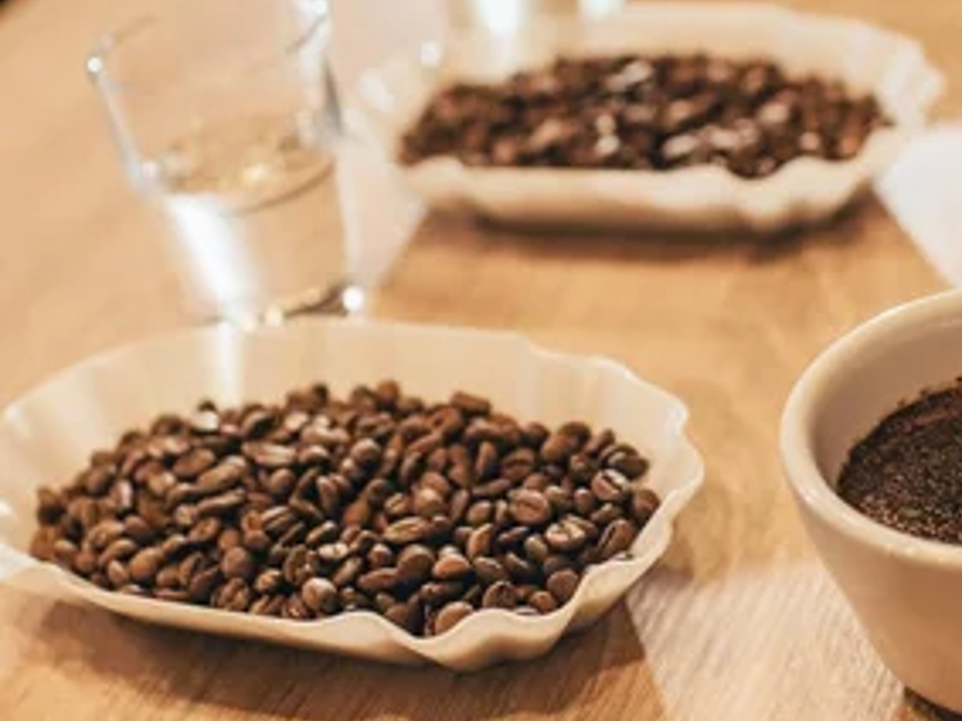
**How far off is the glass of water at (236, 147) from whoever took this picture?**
about 84.8 cm

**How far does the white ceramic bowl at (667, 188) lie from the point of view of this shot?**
about 82.6 cm

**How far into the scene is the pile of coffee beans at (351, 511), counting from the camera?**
about 70.1 cm

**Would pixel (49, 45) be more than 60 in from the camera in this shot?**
no

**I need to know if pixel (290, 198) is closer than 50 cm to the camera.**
no

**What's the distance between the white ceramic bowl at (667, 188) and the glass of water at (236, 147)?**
about 11.6 cm

